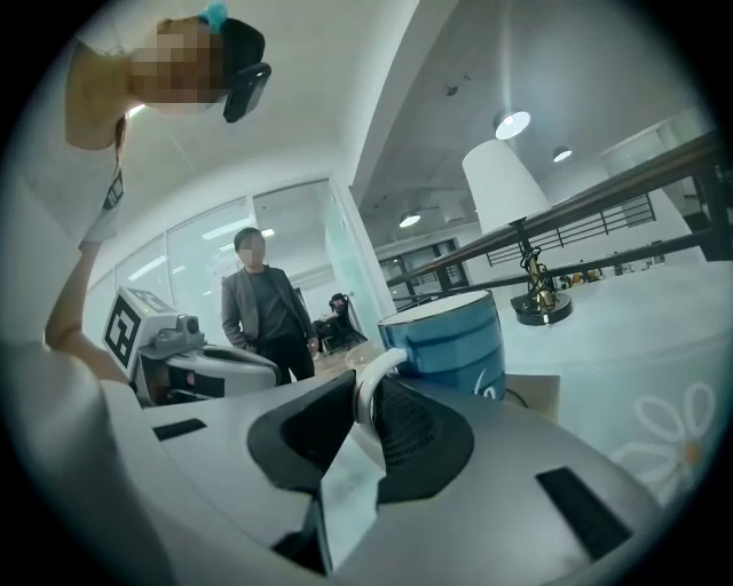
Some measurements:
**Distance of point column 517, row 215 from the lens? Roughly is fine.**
I'd estimate 0.24 m.

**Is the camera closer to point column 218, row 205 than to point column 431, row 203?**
yes

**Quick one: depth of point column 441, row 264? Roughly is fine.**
It's roughly 1.06 m from the lens.

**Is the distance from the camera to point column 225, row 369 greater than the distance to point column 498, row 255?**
no

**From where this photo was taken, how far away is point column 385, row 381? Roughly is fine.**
That's 0.09 m.

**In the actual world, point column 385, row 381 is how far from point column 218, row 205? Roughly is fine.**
About 2.24 m, straight-line.

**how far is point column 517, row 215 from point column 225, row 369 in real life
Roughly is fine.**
0.45 m or so.

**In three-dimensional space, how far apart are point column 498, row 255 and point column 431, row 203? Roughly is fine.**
Close to 3.26 m.

